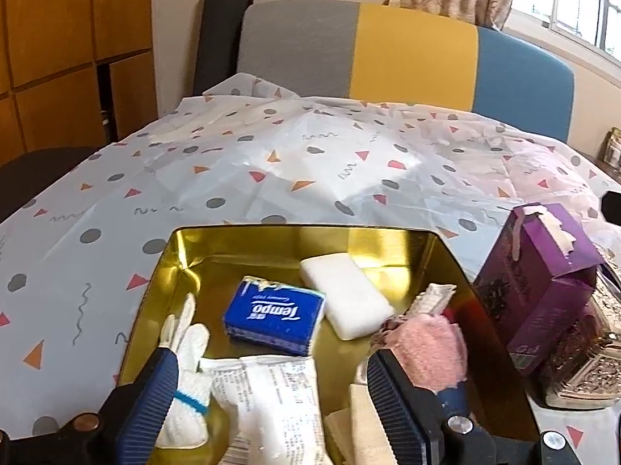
Say someone nudges the pink sock at (433,346) straight away from the middle of the picture. Would it slide left or right?
=> Right
To give the pink sock at (433,346) more sideways clearance from the blue Tempo tissue pack, which way should the pink sock at (433,346) be slid in the image, right or left?
=> Right
Which would a lidar pulse from the camera bounce back from sooner: the white sponge or the pink sock at (433,346)?
=> The pink sock
